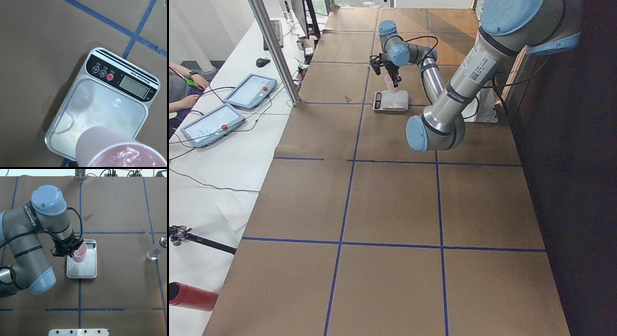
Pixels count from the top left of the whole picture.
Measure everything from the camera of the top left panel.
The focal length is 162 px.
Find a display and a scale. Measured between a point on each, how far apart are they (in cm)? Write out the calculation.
Display: at (134, 87), depth ≈ 29.3 cm
Scale: at (105, 115), depth ≈ 28.3 cm
Gap across the image ≈ 7.4 cm
Depth gap = 29.3 - 28.3 = 1.0 cm
Straight-line distance = √(gap across the image² + depth gap²) = √(7.4² + 1.0²) = 7.5 cm
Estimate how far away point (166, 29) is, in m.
0.30
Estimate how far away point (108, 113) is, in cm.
28.3
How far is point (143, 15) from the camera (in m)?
0.29
